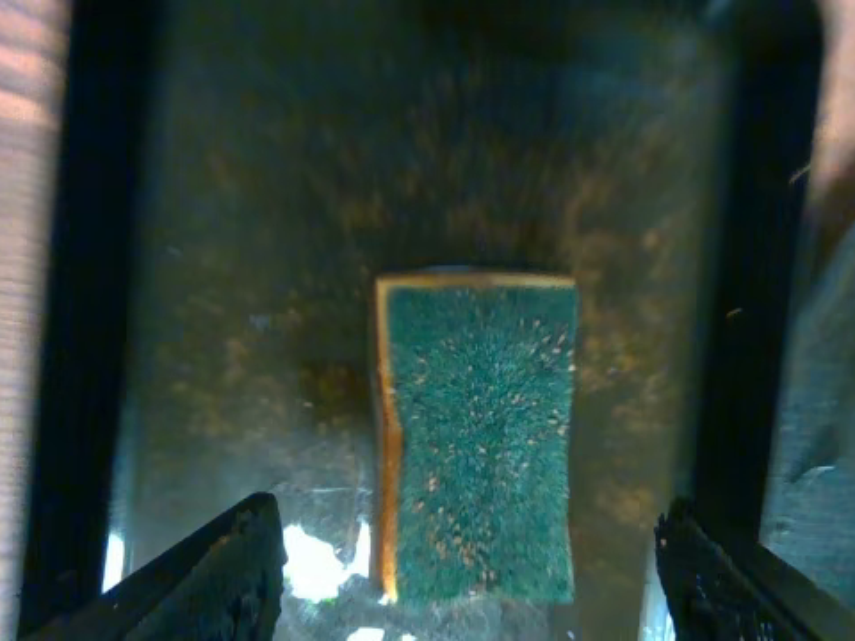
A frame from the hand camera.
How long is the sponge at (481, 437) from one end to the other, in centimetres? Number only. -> 8.6
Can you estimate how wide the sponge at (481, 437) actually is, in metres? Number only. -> 0.051
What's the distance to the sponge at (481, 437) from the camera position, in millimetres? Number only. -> 151
